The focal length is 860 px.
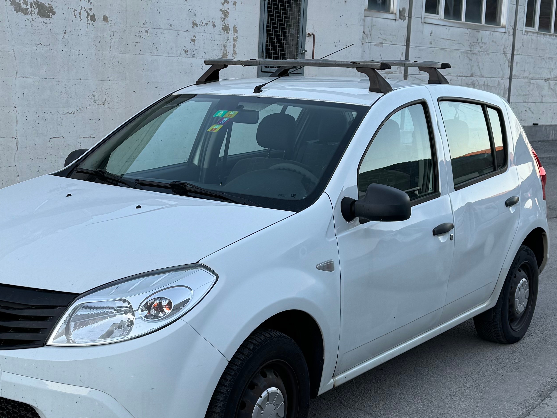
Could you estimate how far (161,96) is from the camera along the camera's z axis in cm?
881

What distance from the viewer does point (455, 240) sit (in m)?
4.81

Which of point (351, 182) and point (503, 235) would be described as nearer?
point (351, 182)

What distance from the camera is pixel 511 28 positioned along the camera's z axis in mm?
21420

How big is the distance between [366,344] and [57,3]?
5.78m

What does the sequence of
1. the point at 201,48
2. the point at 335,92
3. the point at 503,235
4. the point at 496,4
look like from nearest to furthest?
the point at 335,92
the point at 503,235
the point at 201,48
the point at 496,4

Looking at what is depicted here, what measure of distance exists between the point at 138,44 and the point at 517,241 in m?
5.33

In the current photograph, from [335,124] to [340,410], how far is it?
154 centimetres

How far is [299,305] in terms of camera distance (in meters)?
3.58

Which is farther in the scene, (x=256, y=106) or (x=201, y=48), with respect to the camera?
(x=201, y=48)

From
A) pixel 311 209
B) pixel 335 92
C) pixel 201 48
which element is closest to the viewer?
pixel 311 209

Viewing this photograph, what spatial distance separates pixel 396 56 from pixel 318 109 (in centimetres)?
1326

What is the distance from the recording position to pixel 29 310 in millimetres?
3134

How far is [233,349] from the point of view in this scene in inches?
129

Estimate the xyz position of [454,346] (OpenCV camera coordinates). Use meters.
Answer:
(1.18, 0.92, 5.87)

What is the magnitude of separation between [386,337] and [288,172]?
0.99 meters

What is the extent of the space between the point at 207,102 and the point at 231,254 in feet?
5.40

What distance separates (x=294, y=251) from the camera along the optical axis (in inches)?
143

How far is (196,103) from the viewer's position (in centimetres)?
485

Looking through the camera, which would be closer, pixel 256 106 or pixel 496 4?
pixel 256 106

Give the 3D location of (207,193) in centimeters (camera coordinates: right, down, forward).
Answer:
(-34, -7, 405)

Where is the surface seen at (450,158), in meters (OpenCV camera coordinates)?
(0.96, -0.28, 4.92)

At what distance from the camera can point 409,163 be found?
15.0 ft
